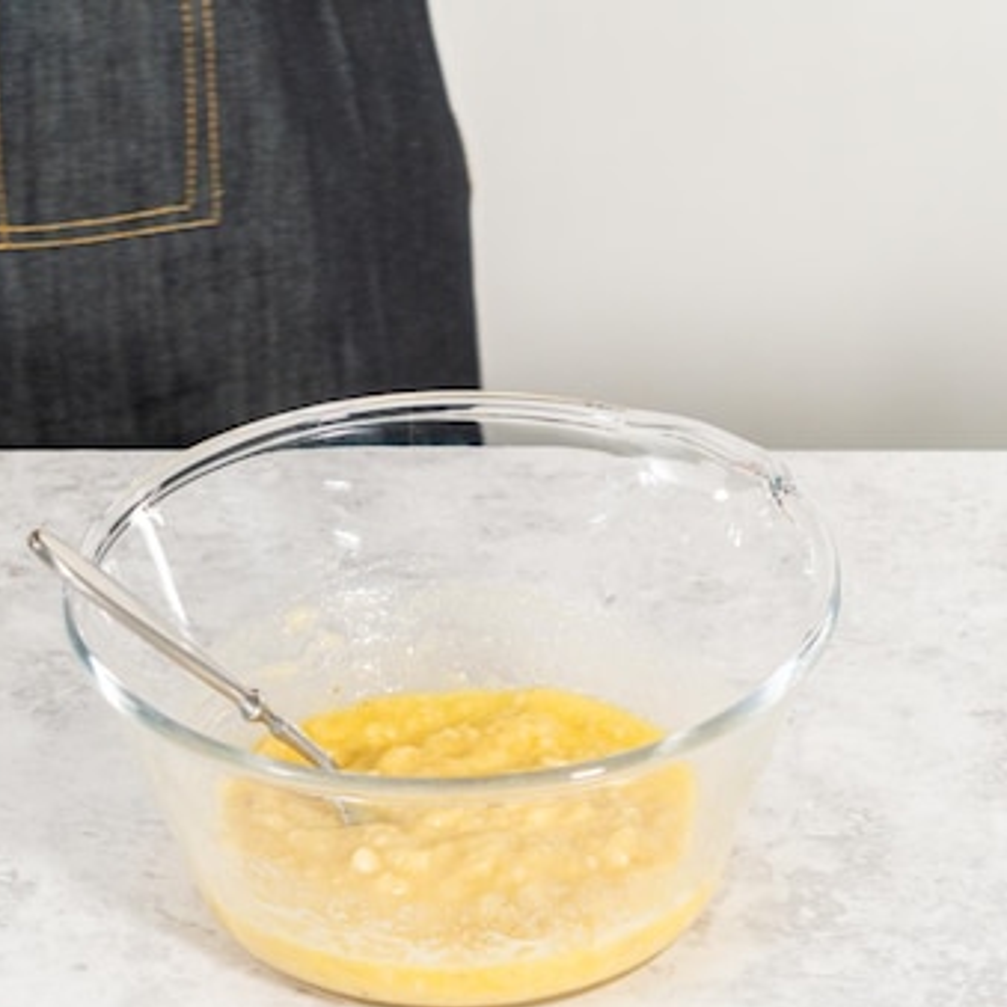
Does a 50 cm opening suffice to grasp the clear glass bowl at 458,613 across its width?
yes

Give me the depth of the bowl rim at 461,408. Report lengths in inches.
about 49.6 in

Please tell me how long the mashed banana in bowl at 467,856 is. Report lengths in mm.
about 138 mm

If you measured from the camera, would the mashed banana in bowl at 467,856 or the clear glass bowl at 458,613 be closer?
the mashed banana in bowl

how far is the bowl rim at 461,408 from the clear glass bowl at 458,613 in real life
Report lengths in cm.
about 7.1 cm

